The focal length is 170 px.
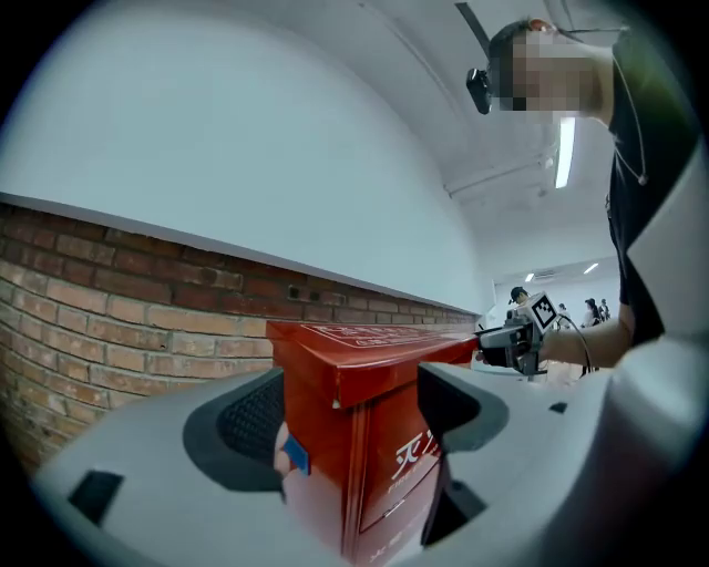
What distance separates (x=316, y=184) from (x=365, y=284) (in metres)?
0.357

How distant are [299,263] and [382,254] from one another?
34.5 centimetres

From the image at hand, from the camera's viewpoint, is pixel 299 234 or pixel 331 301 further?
pixel 331 301

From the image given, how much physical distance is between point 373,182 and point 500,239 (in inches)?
134.92

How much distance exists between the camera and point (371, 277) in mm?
569

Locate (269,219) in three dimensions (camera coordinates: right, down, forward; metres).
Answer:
(-0.200, -0.150, 0.353)

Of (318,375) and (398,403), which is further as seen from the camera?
(398,403)

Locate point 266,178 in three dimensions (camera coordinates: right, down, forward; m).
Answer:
(-0.223, -0.265, 0.353)

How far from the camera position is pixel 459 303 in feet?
4.491

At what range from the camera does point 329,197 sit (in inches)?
19.19

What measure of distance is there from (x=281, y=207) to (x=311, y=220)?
8.8 cm

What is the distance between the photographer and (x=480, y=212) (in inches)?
93.51

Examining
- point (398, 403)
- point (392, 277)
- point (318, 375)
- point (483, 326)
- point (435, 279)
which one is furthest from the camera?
point (483, 326)

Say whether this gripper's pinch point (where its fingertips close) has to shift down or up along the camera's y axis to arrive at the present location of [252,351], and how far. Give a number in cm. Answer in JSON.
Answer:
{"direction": "down", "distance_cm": 13.6}

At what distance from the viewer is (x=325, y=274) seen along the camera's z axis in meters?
0.471

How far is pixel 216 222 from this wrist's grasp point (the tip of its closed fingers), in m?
0.377

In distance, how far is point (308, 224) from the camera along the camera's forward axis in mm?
426

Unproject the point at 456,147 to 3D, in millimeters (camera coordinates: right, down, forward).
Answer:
(1157, -1545, 1409)

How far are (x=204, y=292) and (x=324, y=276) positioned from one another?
0.329 metres

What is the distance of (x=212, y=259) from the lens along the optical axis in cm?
36.2

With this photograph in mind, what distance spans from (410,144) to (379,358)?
1.686 meters

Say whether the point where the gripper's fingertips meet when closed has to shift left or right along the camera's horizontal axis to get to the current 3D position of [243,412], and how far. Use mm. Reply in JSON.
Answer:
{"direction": "left", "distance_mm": 49}

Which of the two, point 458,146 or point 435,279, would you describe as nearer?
point 435,279

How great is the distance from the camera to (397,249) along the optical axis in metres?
0.715

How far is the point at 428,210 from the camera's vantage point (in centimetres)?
109.3

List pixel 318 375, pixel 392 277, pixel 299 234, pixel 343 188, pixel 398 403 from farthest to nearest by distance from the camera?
pixel 392 277 → pixel 343 188 → pixel 299 234 → pixel 398 403 → pixel 318 375

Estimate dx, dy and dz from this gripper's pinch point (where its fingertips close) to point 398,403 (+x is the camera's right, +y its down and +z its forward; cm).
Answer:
(3.2, 5.8, 2.3)
